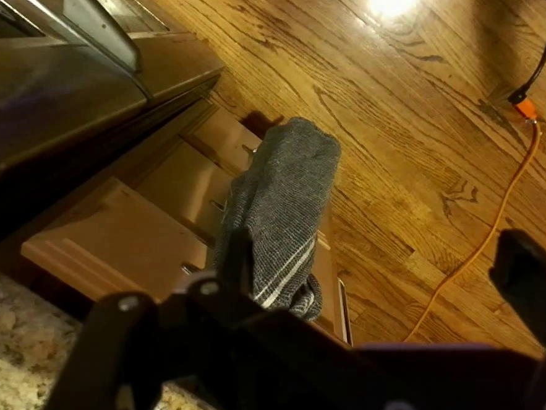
Question: Find the real distance, not the image one, between the honey-brown wooden floor near (x=399, y=109) and the spot at pixel (x=534, y=111). Reply in plain English.
Answer: About 13.2 in, straight-line.

Question: Find the real distance, not the image one, between the spot at pixel (x=101, y=332) and the spot at pixel (x=120, y=67). Reply in plain English.
Answer: About 22.4 in, straight-line.

Question: Find the real distance, not the image one, between the spot at pixel (x=420, y=160) and the spot at pixel (x=438, y=242). Reply in plain English.
Answer: About 10.1 in, straight-line.

Question: Find the real distance, not the image one, between the spot at pixel (x=507, y=10) and the spot at pixel (x=504, y=194). Reply in plain English.
Answer: About 18.6 in, straight-line.

Question: Of the spot at pixel (x=120, y=67) and the honey-brown wooden floor near (x=399, y=109), which has the smaller depth? Reply in plain English.
Answer: Pretty sure it's the spot at pixel (x=120, y=67).

Question: For this image, determine the depth of the spot at pixel (x=504, y=194). Reply in plain English.
Answer: It's 48.5 in away.

